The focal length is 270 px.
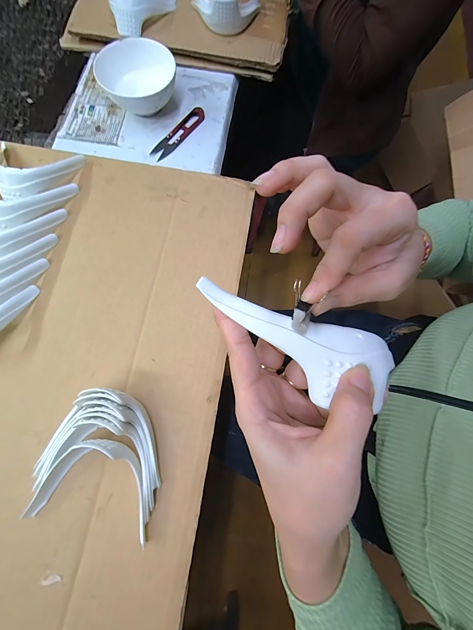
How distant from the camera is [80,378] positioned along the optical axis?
292mm

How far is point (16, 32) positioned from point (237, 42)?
1.524 ft

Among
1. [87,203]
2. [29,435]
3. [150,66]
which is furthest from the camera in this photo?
[150,66]

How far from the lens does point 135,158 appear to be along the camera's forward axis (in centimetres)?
42.6

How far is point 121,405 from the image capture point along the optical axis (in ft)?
0.804

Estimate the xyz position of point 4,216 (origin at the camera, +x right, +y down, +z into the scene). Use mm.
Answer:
(-256, -110, 298)

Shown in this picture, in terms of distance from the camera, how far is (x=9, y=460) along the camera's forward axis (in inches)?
10.76

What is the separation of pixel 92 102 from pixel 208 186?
0.296 metres

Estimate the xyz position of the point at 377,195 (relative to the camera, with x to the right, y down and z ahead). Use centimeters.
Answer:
(8.4, -7.2, 15.9)

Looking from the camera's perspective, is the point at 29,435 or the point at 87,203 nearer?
the point at 29,435

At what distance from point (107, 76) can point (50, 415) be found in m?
0.524

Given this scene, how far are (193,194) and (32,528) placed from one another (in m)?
0.382

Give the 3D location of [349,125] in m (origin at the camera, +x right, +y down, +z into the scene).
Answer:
(0.265, -0.447, 0.615)

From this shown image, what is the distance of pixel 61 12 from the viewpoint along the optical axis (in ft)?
1.751

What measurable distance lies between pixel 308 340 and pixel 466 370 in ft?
0.445

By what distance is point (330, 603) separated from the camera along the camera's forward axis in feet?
0.551

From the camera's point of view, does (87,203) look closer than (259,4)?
Yes

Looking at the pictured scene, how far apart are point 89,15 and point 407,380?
29.06 inches

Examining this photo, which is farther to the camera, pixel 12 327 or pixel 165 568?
pixel 12 327

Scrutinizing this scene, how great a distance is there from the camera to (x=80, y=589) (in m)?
0.254

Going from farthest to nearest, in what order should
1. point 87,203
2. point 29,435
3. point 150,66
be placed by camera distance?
point 150,66 → point 87,203 → point 29,435

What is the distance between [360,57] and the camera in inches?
17.42

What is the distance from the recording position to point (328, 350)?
0.541ft
